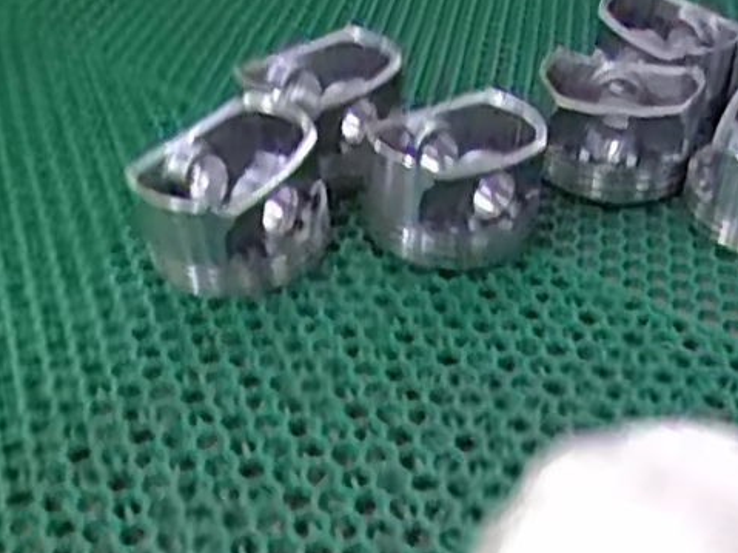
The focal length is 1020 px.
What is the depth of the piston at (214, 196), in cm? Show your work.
Endpoints: (127, 186), (326, 187)
Real size ≈ 8.3 cm
Size in the image = sqrt((326 - 127)^2 + (187 - 186)^2) = 199 px
Distance from the camera = focal length * real size / size in the image = 1020 * 8.3 / 199 = 42.5 cm
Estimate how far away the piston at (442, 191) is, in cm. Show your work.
Endpoints: (364, 179), (542, 179)
Real size ≈ 7.8 cm
Size in the image = 542 - 364 = 178 px
Distance from the camera = focal length * real size / size in the image = 1020 * 7.8 / 178 = 44.7 cm
